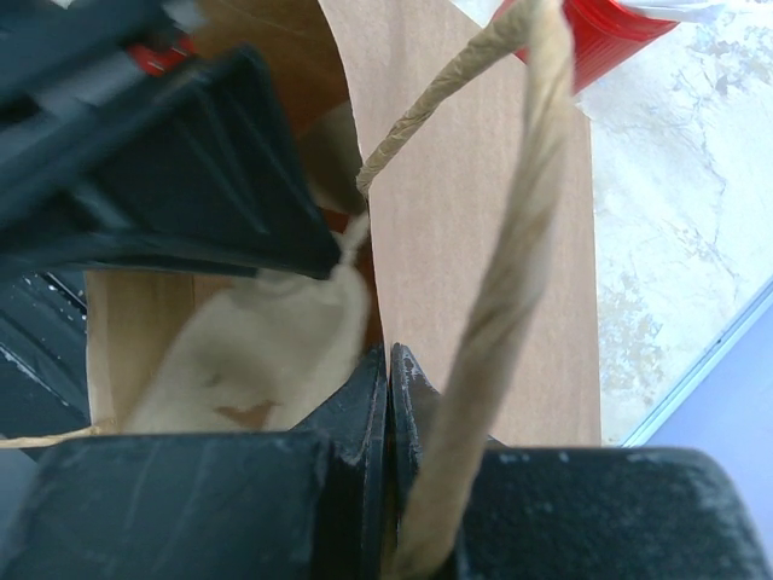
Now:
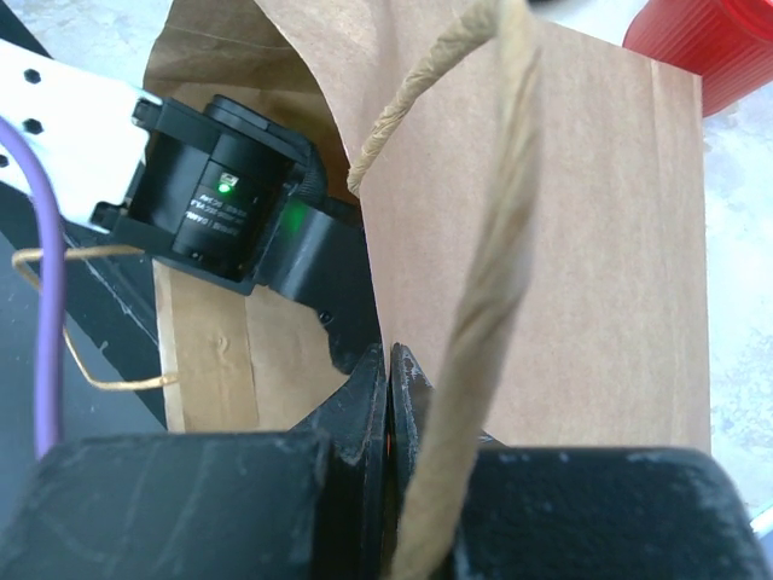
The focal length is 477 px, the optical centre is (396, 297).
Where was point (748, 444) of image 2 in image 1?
[608, 387]
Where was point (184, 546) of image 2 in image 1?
on the gripper
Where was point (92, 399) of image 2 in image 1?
out of view
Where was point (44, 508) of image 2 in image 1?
on the gripper
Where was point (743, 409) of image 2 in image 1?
[603, 357]
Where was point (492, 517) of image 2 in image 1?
on the gripper
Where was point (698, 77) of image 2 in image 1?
hidden
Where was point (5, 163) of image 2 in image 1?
out of view
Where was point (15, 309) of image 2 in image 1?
out of view
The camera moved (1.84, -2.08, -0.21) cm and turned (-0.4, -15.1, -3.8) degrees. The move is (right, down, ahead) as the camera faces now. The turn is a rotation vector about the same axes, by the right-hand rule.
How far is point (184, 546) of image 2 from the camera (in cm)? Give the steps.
Same point in image 1: it moves with the camera, so can't triangulate
Depth by eye ≈ 2.9 cm
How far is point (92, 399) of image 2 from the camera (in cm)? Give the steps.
Same point in image 1: out of view, so can't triangulate
Depth by eye ≈ 45.6 cm
